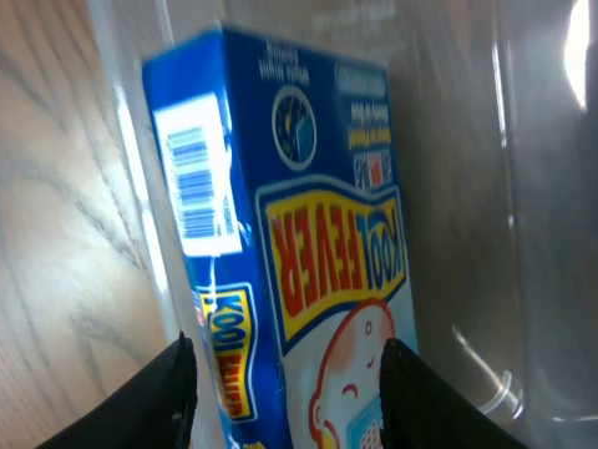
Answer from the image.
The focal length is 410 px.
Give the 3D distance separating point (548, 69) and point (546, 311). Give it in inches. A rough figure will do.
4 in
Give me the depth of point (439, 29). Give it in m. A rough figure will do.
0.17 m
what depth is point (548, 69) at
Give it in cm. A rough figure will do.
17 cm
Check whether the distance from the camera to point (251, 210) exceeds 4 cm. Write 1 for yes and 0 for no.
1
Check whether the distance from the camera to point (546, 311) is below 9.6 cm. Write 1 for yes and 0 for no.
0
